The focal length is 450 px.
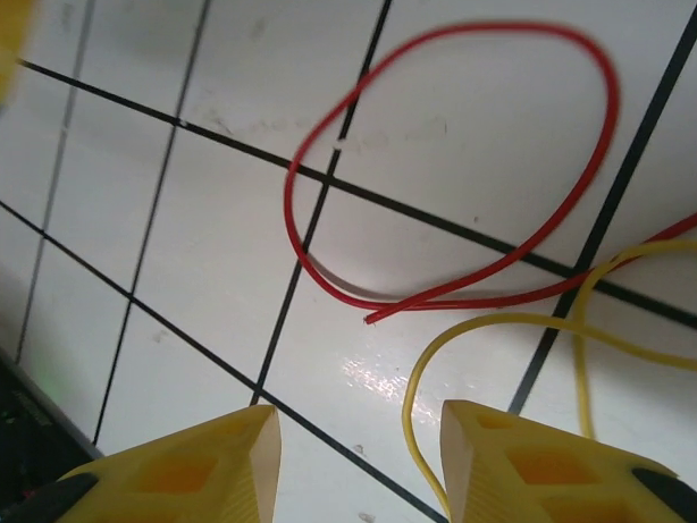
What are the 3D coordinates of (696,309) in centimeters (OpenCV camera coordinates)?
(9.8, 1.3, 12.5)

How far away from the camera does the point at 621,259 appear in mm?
130

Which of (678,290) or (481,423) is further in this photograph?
(678,290)

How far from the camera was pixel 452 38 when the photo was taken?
0.158m

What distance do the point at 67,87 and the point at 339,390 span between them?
256 mm

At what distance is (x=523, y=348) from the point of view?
14.8cm

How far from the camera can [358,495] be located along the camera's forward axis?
0.180 meters

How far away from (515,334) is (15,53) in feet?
0.522

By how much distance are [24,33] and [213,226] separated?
121 millimetres

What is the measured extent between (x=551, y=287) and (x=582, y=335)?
0.057 feet

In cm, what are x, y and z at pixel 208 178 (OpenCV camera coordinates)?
(-6.9, -4.1, 21.9)

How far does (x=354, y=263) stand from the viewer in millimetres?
179

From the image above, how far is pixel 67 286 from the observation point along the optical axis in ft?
0.925

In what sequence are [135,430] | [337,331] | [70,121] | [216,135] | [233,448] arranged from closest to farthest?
[233,448]
[337,331]
[216,135]
[135,430]
[70,121]

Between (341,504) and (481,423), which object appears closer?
(481,423)

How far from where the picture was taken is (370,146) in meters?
0.175

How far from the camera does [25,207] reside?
0.307m

